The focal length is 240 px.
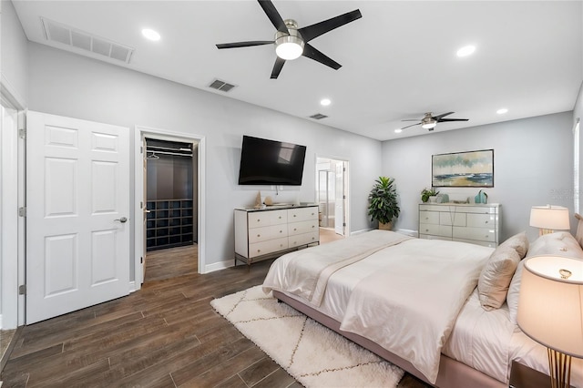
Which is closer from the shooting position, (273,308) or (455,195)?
(273,308)

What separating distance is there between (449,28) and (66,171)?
4.15 m

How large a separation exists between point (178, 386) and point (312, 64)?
132 inches

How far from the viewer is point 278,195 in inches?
190

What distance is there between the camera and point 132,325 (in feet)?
7.78

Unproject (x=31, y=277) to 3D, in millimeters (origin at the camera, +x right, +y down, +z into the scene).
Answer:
(-2572, 824, 2396)

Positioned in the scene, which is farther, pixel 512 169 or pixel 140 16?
pixel 512 169

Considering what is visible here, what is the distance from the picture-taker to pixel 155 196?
539 cm

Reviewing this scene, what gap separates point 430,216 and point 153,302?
5949 millimetres

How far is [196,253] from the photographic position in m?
4.95

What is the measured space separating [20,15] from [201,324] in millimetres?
3297

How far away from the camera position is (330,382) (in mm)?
1652

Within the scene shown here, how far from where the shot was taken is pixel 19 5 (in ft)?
6.79

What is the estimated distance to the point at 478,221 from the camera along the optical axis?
5.25 meters

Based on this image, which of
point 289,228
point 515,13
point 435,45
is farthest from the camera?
point 289,228

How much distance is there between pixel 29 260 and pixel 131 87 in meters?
2.23

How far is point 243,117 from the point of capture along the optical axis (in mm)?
4277

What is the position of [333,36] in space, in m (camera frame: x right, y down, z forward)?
(0.43, -1.59, 2.45)

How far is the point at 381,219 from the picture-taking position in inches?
266

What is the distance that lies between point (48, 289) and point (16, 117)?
1.72 m

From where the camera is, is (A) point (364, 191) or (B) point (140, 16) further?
(A) point (364, 191)

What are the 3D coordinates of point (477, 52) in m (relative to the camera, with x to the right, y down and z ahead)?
(2.07, -1.58, 2.70)

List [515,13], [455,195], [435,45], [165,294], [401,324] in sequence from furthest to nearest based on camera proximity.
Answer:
[455,195], [165,294], [435,45], [515,13], [401,324]
